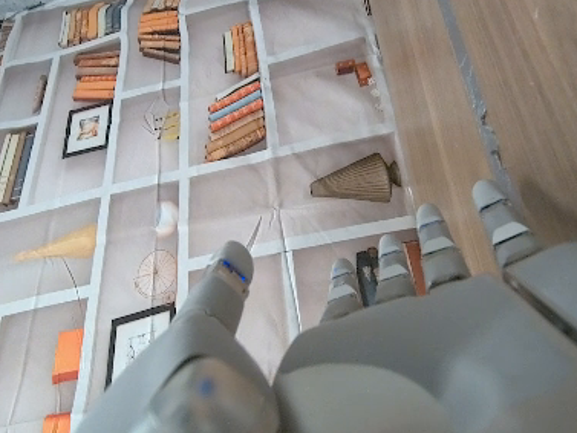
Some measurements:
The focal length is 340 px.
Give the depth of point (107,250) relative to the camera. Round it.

approximately 0.54 metres

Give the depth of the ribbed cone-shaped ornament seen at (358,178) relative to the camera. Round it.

approximately 0.49 metres

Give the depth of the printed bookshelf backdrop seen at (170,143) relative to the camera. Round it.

approximately 0.60 metres

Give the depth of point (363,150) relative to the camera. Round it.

approximately 0.50 metres

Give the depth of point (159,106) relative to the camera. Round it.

approximately 0.64 metres

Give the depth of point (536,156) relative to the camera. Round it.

approximately 0.16 metres

